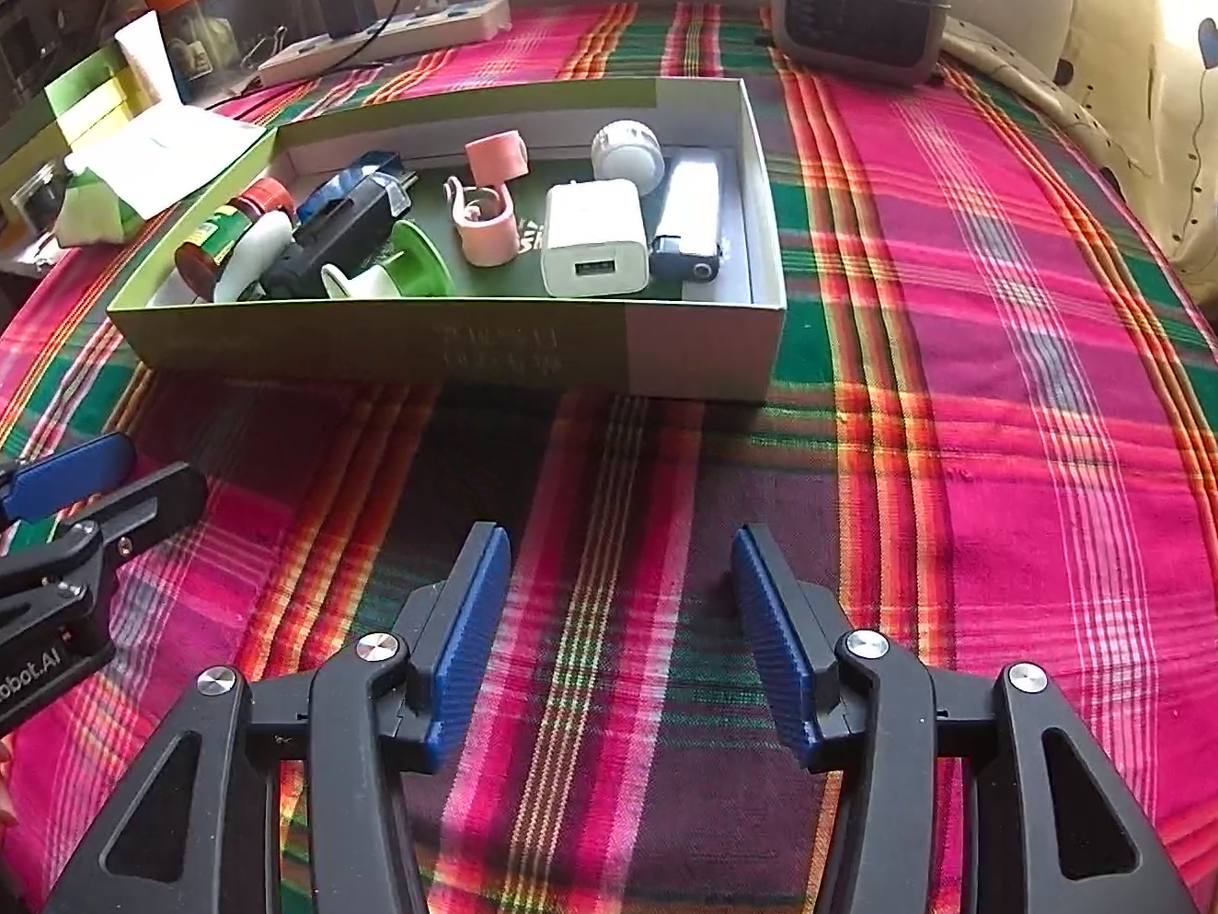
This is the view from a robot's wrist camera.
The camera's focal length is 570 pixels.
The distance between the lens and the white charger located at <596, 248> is 16.7 centimetres.
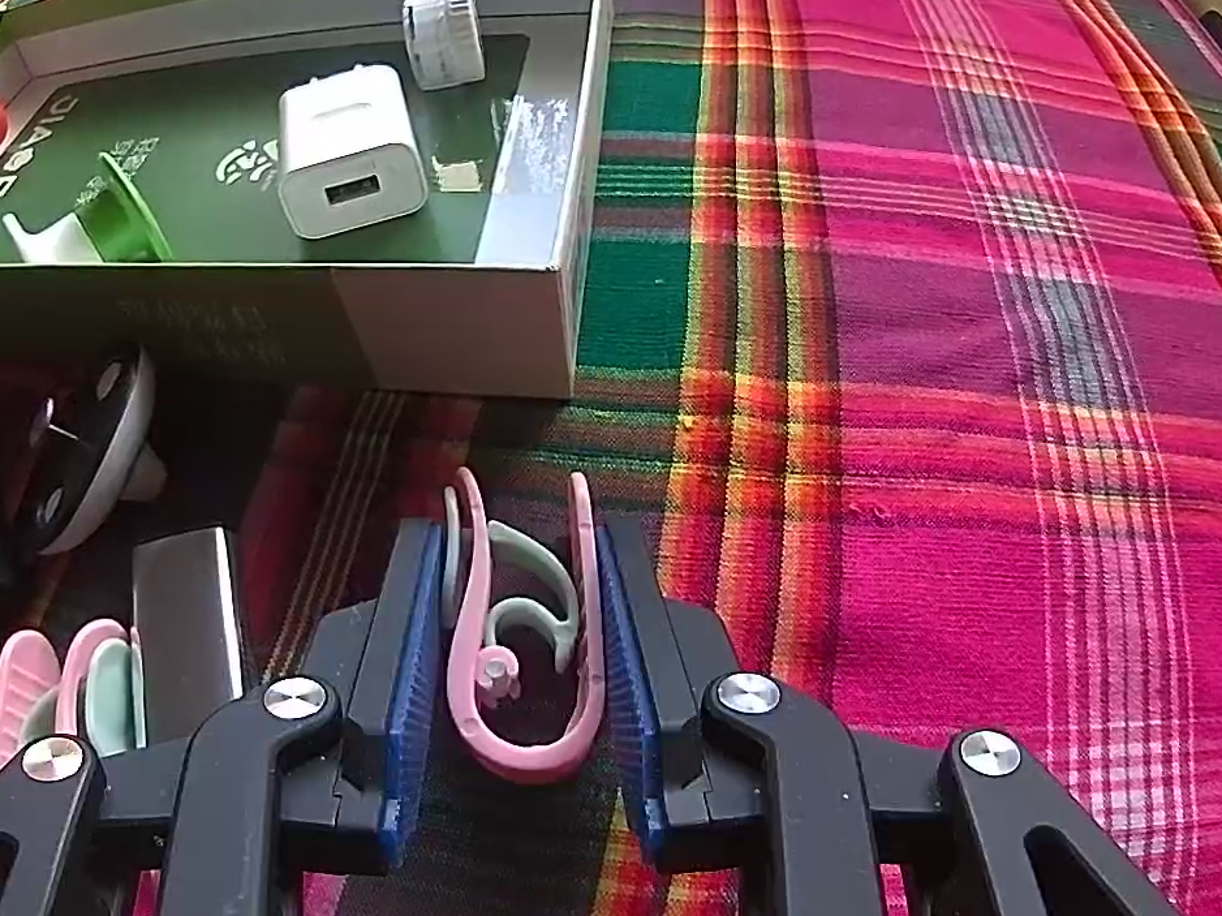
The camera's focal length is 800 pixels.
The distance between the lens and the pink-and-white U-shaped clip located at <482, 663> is 10.7 centimetres.
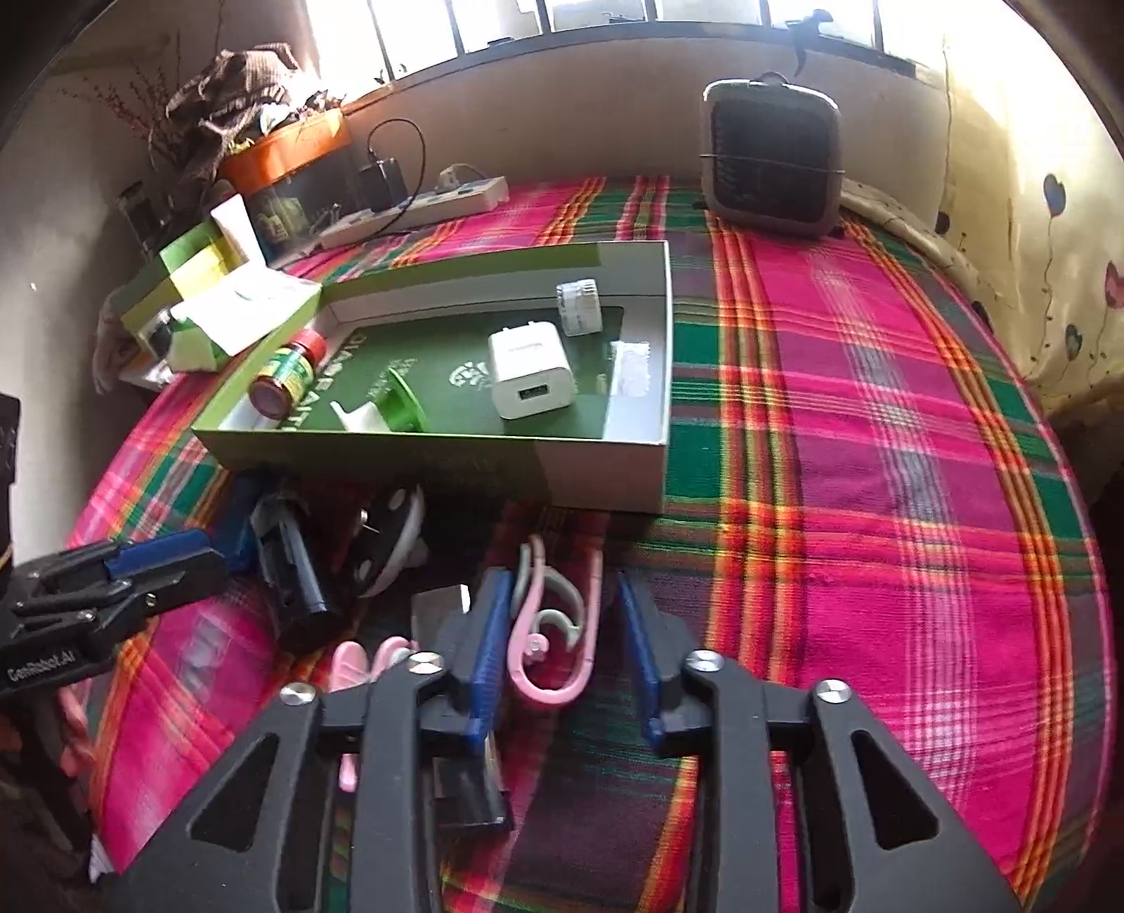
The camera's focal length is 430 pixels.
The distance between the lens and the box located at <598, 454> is 12.4 centimetres.
